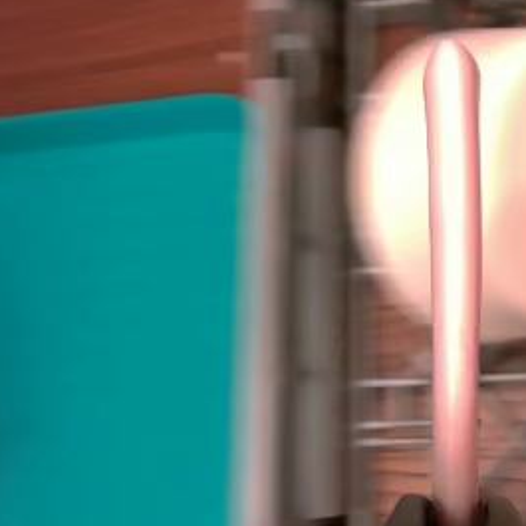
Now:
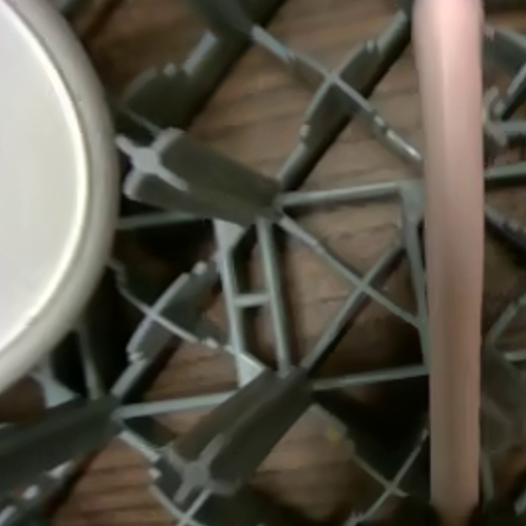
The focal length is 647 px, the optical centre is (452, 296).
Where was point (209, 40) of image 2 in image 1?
out of view
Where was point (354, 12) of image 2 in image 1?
out of view
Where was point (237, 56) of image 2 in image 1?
out of view
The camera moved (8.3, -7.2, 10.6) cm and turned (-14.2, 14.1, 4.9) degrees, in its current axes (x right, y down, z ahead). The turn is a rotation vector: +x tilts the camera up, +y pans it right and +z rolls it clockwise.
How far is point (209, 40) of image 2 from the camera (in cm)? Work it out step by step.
In image 1: out of view, so can't triangulate
Depth ≈ 17.6 cm
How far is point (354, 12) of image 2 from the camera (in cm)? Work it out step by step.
In image 1: out of view, so can't triangulate
Depth ≈ 18.8 cm
